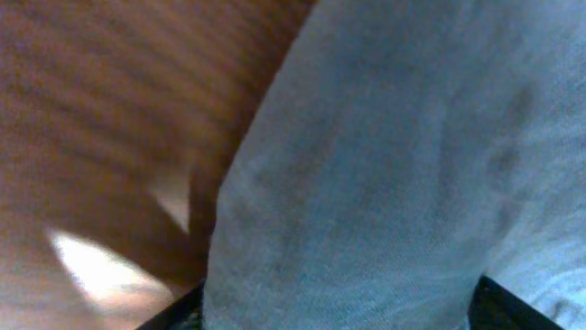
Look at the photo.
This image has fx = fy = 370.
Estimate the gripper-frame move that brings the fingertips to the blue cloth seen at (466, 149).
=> right: 3.6 cm, up: 3.3 cm and forward: 2.2 cm
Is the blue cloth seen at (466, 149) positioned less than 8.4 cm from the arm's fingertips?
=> yep
